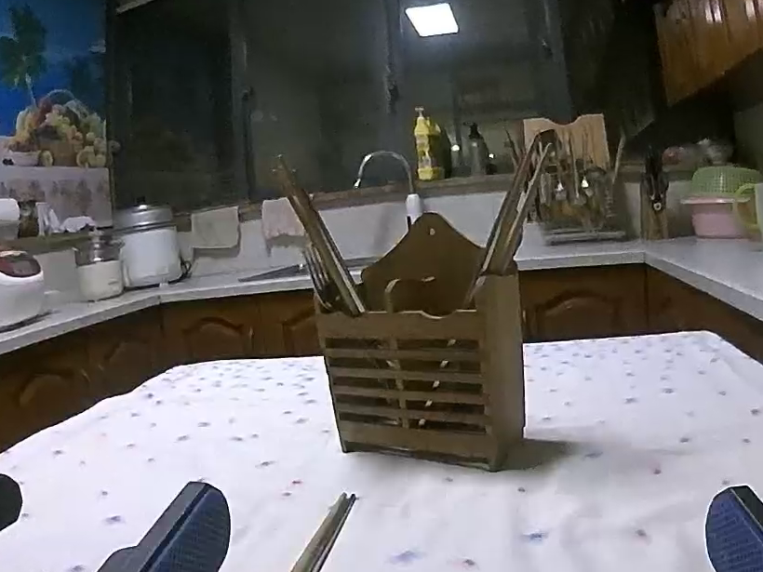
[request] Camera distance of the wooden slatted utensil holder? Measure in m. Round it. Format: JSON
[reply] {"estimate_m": 0.41}
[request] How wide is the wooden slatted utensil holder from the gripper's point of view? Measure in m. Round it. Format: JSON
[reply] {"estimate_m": 0.16}
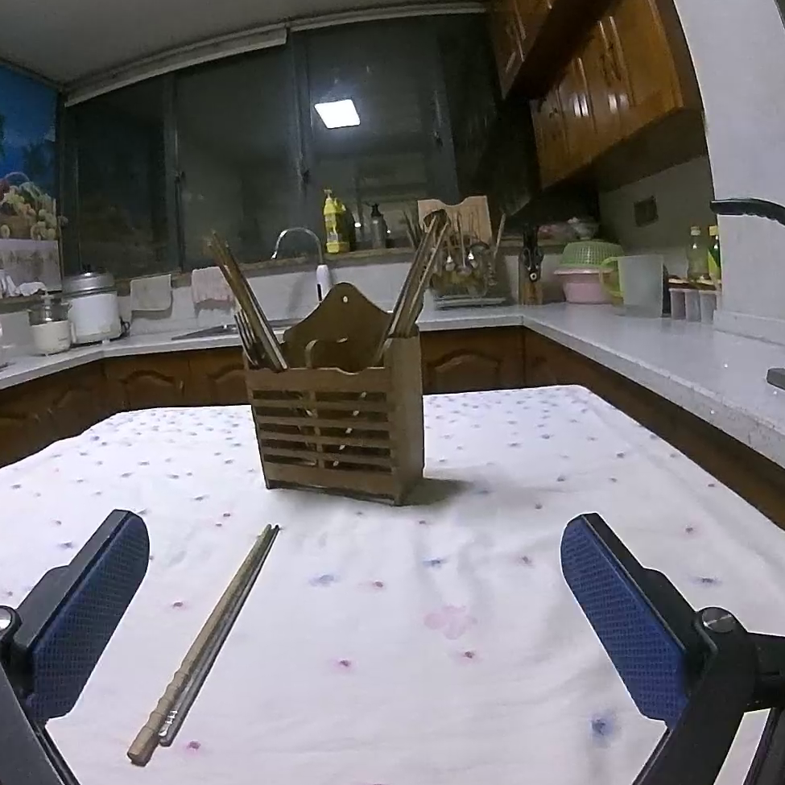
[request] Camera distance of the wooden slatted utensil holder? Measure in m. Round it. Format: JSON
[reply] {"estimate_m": 0.42}
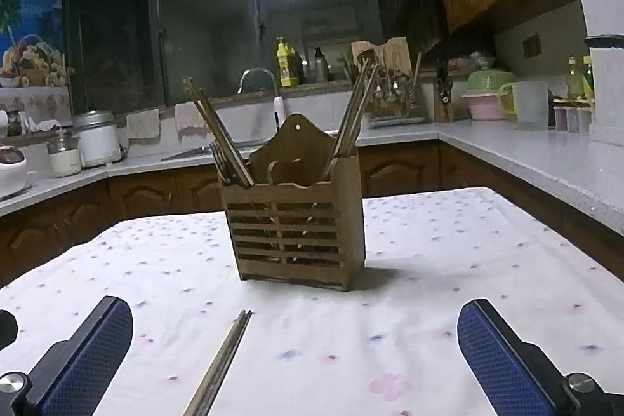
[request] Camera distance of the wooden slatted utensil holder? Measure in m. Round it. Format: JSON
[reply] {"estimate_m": 0.41}
